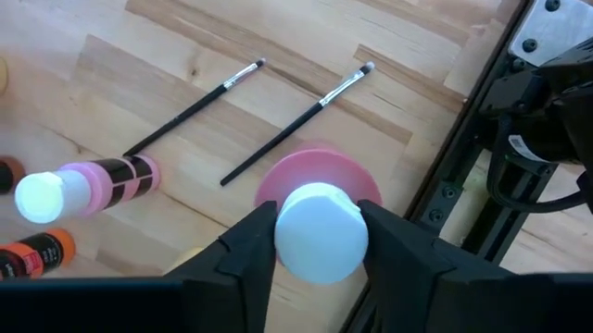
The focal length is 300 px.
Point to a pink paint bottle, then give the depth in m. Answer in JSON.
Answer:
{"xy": [316, 227], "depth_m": 0.087}

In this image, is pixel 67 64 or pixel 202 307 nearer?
pixel 202 307

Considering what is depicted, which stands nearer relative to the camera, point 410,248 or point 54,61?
point 410,248

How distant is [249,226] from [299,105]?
173 mm

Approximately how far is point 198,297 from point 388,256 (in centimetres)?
5.9

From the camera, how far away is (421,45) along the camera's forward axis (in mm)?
234

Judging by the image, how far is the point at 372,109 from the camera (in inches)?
9.46

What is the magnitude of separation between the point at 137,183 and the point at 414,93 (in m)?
0.223

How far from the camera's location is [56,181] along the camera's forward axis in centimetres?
15.7

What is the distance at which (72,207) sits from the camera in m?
0.164

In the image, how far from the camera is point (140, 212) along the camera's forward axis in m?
0.258

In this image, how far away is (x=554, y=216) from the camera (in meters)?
0.243

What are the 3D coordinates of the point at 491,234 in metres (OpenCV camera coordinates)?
(0.149, 0.053, 0.227)

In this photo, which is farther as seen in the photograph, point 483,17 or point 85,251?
point 85,251

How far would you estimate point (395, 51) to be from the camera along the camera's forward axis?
23.5 cm

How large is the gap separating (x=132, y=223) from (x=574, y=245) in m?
0.370

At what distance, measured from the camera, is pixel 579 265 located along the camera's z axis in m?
0.246

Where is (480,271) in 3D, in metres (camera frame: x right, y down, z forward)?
(0.037, 0.022, 0.060)
